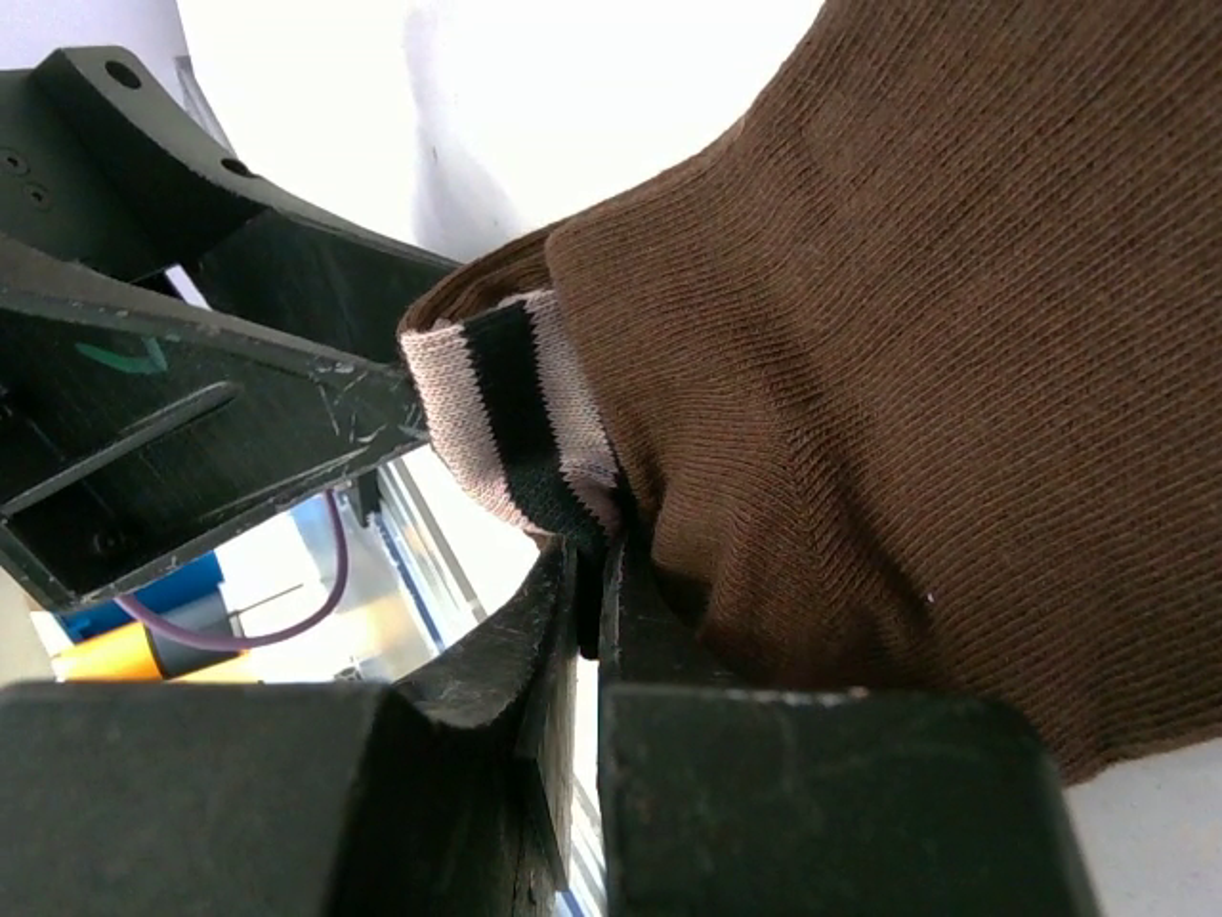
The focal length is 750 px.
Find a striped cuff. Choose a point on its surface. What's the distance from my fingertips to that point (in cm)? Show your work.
Where the fingertips would meet: pixel (599, 548), depth ~ 14.9 cm
Striped cuff: pixel (516, 425), depth ~ 13.1 cm
Ahead = object depth - fingertip depth = 13.1 - 14.9 = -1.8 cm
Right of the fingertips ~ -1.4 cm
Down from the fingertips ~ -2.4 cm
Total distance = sqrt(ahead**2 + right**2 + down**2) = sqrt((-1.8)**2 + (-1.4)**2 + (-2.4)**2) = 3.3 cm
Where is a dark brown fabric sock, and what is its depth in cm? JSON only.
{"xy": [898, 342], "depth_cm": 8.1}
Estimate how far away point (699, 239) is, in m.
0.101
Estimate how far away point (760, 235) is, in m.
0.094
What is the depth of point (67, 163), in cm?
17.1
